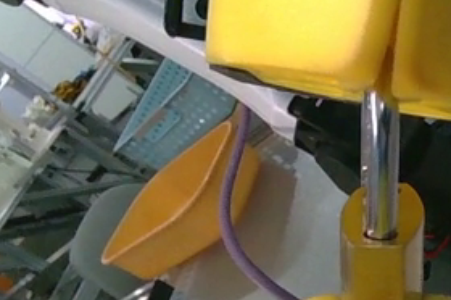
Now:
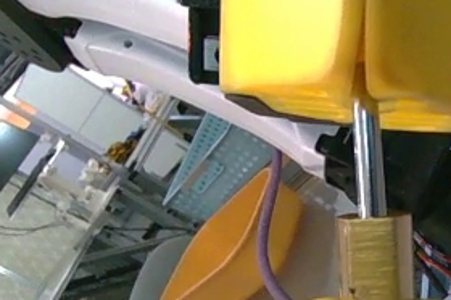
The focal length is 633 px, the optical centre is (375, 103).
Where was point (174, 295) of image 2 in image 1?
[121, 245]
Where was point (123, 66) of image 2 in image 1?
[87, 7]
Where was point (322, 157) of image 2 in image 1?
[294, 119]
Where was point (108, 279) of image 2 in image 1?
[48, 220]
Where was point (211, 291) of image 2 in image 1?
[161, 243]
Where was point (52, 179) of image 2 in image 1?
out of view
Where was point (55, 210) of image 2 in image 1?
out of view
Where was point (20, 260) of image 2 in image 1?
out of view
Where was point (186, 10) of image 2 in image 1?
out of view
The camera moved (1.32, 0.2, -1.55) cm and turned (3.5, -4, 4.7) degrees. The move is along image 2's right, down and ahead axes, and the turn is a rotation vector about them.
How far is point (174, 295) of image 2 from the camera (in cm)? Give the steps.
In image 1: (121, 245)
Lens distortion: small
Corrected for the turn = (121, 245) rotated by (-3.5, 4, -4.7) degrees = (181, 301)
Shift in x = 181 - 174 = 7 px, too small to triangulate
Depth by eye ~ 85.1 cm
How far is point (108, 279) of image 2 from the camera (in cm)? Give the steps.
In image 1: (48, 220)
Lens distortion: small
Corrected for the turn = (48, 220) rotated by (-3.5, 4, -4.7) degrees = (110, 280)
Shift in x = 110 - 108 = 2 px, too small to triangulate
Depth by eye ~ 359.4 cm
